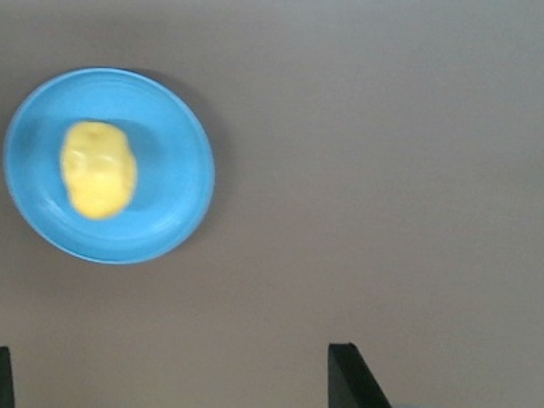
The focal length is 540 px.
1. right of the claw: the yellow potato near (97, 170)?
No
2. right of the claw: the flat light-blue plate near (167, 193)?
No
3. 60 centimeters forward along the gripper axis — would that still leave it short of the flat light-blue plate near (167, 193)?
No
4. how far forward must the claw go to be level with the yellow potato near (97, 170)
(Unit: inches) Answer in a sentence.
Moving straight along its axis, the tool tip reaches the level of the yellow potato near (97, 170) after 12.6 inches.
